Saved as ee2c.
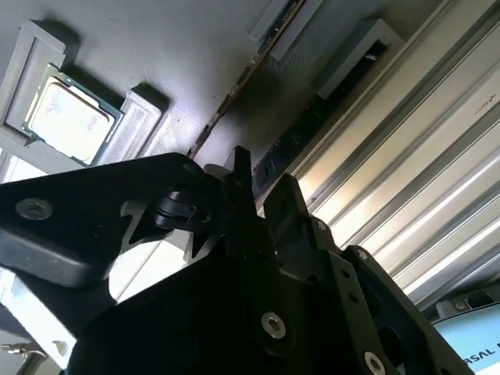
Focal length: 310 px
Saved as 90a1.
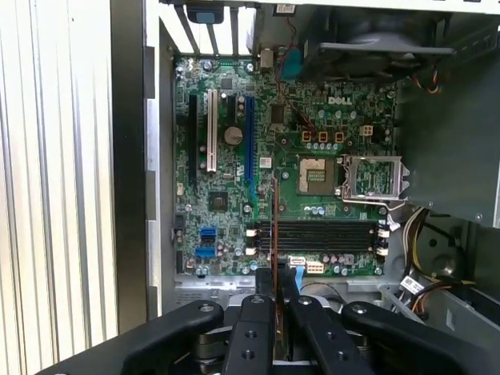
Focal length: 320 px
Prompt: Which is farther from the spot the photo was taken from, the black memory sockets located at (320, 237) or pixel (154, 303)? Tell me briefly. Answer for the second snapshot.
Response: The black memory sockets located at (320, 237) is further.

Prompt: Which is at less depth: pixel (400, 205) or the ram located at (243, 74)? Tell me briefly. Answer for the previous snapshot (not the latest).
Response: I'd say the ram located at (243, 74).

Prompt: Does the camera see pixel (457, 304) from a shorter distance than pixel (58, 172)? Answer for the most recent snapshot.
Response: Yes

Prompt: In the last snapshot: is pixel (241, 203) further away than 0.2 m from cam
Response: Yes

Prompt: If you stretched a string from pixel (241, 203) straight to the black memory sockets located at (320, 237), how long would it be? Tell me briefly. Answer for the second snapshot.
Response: Somewhere around 0.098 m.

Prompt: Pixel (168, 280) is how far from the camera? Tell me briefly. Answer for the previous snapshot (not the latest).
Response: Close to 0.074 m.

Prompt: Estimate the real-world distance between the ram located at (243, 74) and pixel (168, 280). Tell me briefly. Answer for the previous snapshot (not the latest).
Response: Close to 0.103 m.

